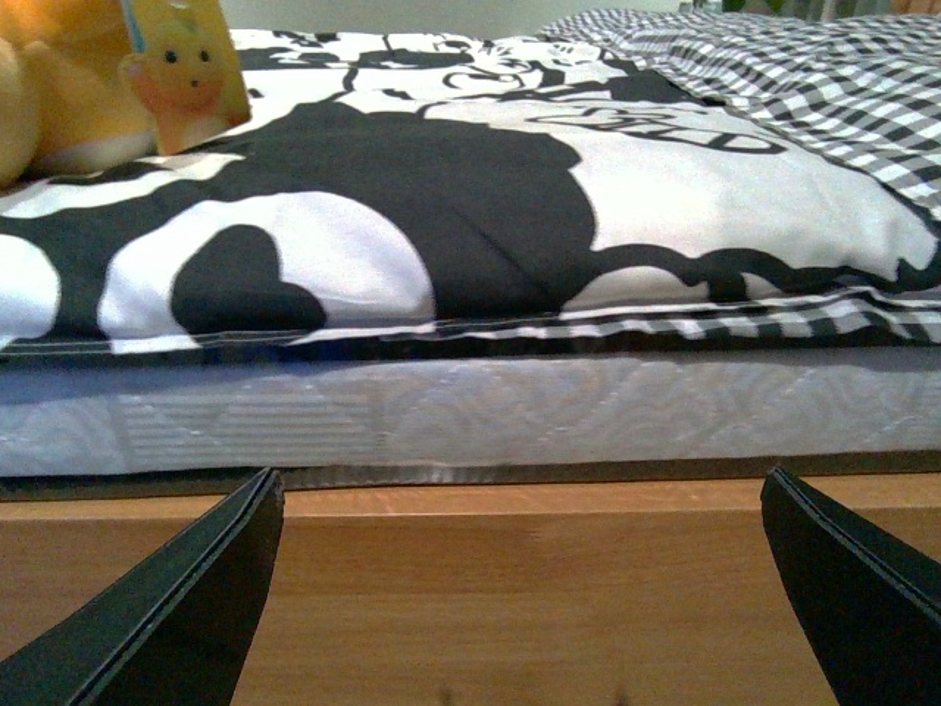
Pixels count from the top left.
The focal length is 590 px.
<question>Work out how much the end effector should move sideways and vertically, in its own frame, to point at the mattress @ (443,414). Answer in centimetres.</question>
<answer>Move the gripper 1.9 cm left and 7.1 cm down.</answer>
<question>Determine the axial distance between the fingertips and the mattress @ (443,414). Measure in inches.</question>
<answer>It's 4.8 in.</answer>
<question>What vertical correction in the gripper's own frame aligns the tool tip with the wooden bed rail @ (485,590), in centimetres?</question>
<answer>Move the gripper 15.6 cm down.</answer>
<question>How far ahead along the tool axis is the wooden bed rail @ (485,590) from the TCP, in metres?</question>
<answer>Estimated 0.102 m.</answer>
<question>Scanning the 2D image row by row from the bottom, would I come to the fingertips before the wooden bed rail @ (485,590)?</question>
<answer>No.</answer>
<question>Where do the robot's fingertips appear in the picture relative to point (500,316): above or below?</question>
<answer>The robot's fingertips appear below point (500,316) in the picture.</answer>
